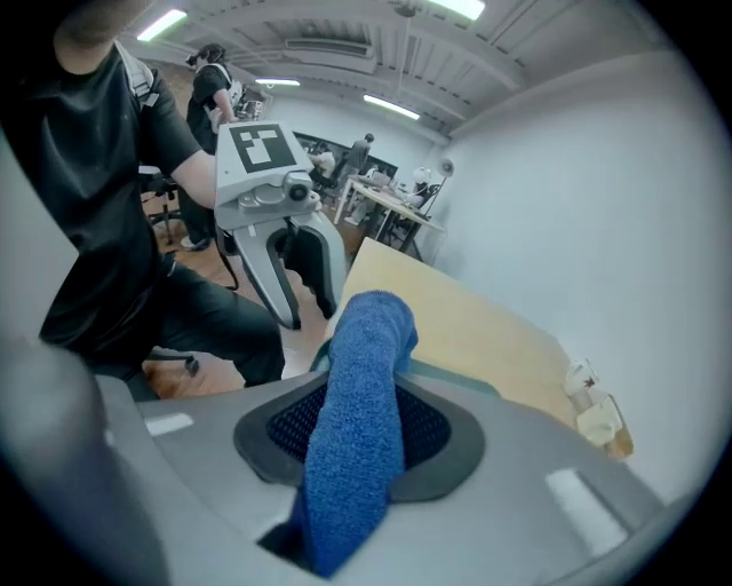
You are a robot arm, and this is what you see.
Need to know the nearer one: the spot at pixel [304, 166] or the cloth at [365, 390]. The cloth at [365, 390].
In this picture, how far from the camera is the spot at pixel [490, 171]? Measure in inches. Approx. 62.0 in.
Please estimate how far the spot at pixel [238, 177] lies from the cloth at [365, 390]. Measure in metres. Approx. 0.164 m.
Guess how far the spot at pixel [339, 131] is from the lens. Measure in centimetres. Approx. 350.6 cm.
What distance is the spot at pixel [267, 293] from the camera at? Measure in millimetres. Approx. 123 mm.
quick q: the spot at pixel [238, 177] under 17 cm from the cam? Yes.
